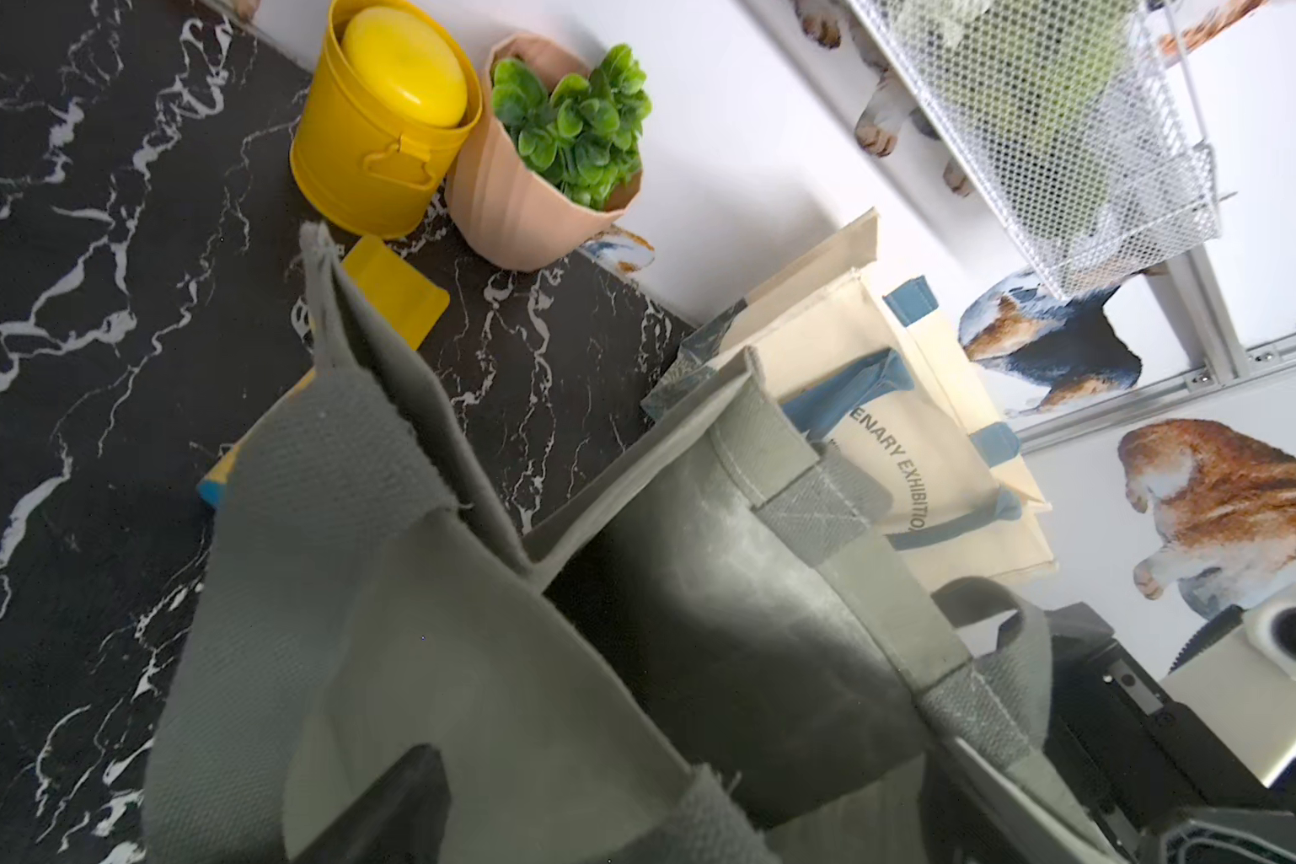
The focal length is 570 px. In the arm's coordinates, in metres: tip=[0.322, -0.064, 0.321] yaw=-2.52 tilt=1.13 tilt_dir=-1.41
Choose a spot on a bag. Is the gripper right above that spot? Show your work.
Bag: pixel (870, 378)
Going straight down, the gripper lands at: (278, 770)
Error right in the picture ≈ 0.280 m
Error up in the picture ≈ 0.251 m
Picture right, in the arm's axes = (cos(yaw), sin(yaw)) = (cos(-2.52), sin(-2.52)) = (-0.813, -0.582)
Picture up, in the arm's axes = (-sin(yaw), cos(yaw)) = (0.582, -0.813)
Move = error right * picture right + error up * picture up = 0.280 * (-0.813, -0.582) + 0.251 * (0.582, -0.813) = (-0.082, -0.367) m
Goal = tip + move = (0.322, -0.064) + (-0.082, -0.367) = (0.240, -0.431) m
Distance to move = sqrt((-0.082)^2 + (-0.367)^2) = 0.376 m
Lined up (within 0.02 m)? 0.376 >= 0.02, so no
